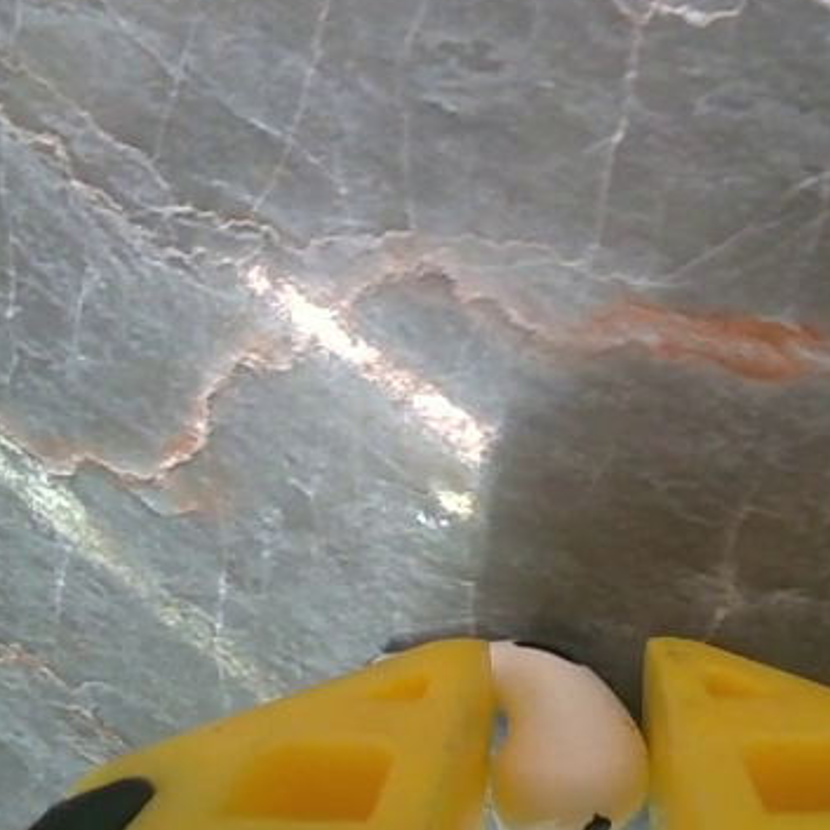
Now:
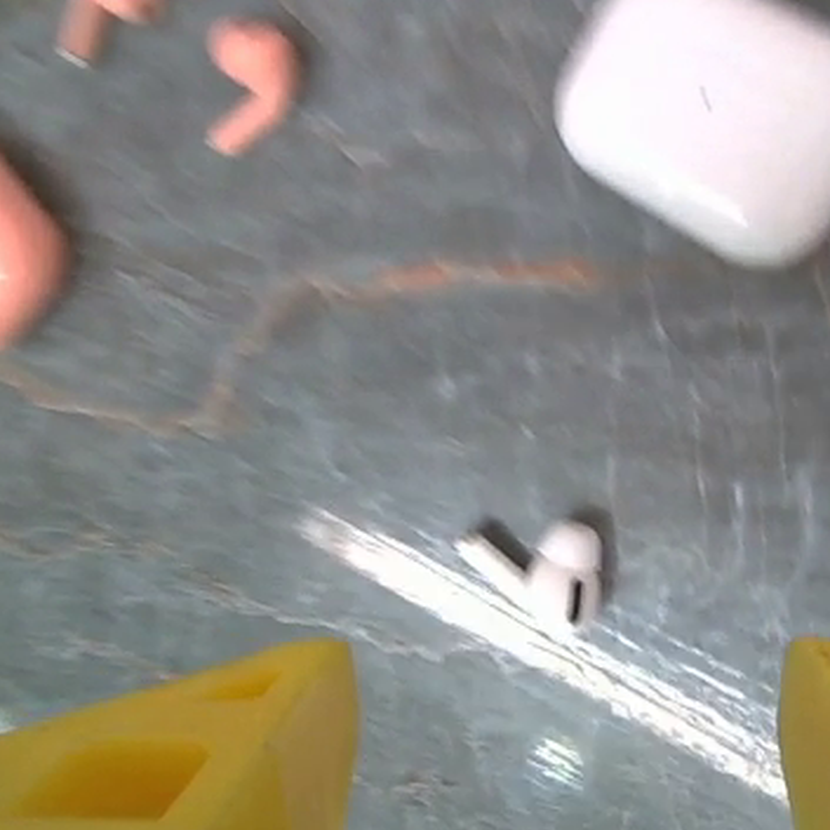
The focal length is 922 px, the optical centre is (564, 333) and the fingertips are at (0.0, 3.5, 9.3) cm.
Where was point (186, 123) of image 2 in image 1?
out of view
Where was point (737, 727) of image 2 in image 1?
out of view
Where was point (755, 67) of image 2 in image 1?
out of view
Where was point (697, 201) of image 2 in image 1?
out of view
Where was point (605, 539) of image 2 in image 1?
out of view
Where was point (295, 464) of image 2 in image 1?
[328, 616]
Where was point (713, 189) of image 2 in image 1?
out of view
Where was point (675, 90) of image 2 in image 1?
out of view
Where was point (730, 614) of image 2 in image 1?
out of view
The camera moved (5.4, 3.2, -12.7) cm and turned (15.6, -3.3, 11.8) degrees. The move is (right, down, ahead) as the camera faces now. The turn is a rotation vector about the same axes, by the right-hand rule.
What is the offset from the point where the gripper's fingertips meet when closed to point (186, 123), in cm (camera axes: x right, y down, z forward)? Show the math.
Same point in image 1: out of view, so can't triangulate
Depth by eye: about 22.9 cm
Right of the camera = (x - centre x) * depth / focal length = (186 - 564) * 22.9 / 922 = -9.4 cm
Down from the camera = (y - centre y) * depth / focal length = (123 - 333) * 22.9 / 922 = -5.2 cm
From the fingertips = (right, down, depth) - fingertips = (-9.4, -5.2, 22.9) - (0.0, 3.5, 9.3) = (-9.4, -8.7, 13.6) cm
Would the fingertips close on that exact spot? no
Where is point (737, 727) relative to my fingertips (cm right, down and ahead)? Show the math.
Same point in image 1: out of view, so can't triangulate
Depth by eye: about 18.4 cm
Right of the camera = (x - centre x) * depth / focal length = (737 - 564) * 18.4 / 922 = 3.5 cm
Down from the camera = (y - centre y) * depth / focal length = (727 - 333) * 18.4 / 922 = 7.9 cm
From the fingertips = (right, down, depth) - fingertips = (3.5, 7.9, 18.4) - (0.0, 3.5, 9.3) = (3.5, 4.4, 9.1) cm
Would the fingertips close on that exact spot? no
